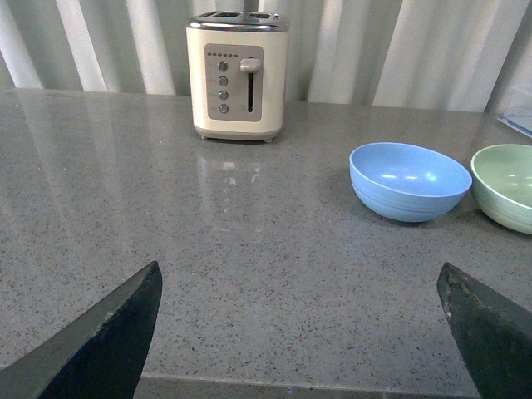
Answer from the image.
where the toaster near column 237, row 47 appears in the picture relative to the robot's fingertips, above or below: Above
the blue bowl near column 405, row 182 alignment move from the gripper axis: Right by 17.4cm; down by 12.2cm
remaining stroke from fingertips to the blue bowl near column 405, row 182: 31.2cm
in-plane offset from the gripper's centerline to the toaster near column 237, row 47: Left by 4.8cm; up by 2.8cm
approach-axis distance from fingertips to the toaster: 43.7cm
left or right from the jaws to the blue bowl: Right
